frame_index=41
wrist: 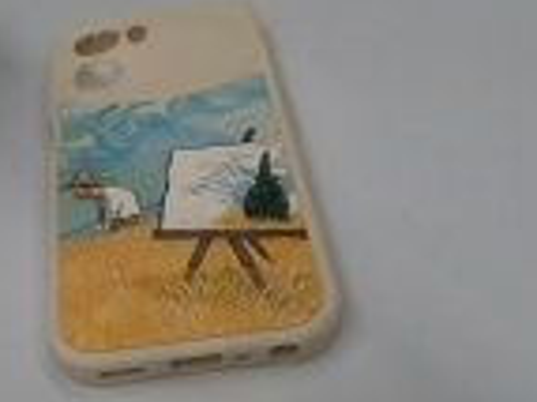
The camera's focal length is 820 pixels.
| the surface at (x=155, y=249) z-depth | 23.7 cm |
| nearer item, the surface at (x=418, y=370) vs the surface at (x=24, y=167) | The surface at (x=418, y=370) |
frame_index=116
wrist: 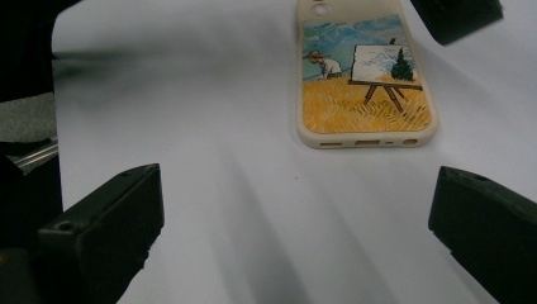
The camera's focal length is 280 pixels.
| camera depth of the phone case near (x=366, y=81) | 17.5 cm |
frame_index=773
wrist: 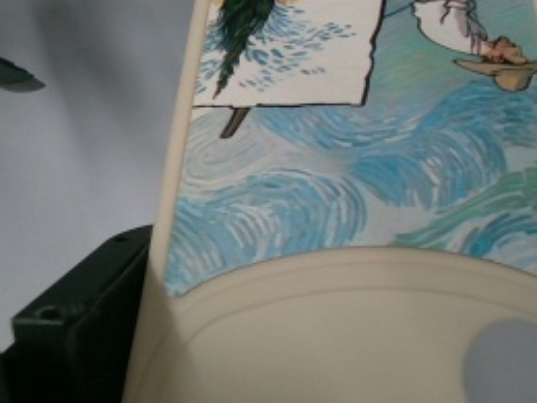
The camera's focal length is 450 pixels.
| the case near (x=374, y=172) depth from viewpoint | 7.1 cm |
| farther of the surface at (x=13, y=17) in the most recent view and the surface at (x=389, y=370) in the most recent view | The surface at (x=13, y=17) in the most recent view |
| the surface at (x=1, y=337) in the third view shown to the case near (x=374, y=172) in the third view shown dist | 19.1 cm |
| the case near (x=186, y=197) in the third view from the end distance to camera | 25.2 cm |
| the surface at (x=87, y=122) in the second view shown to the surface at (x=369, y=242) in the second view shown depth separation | 7.8 cm |
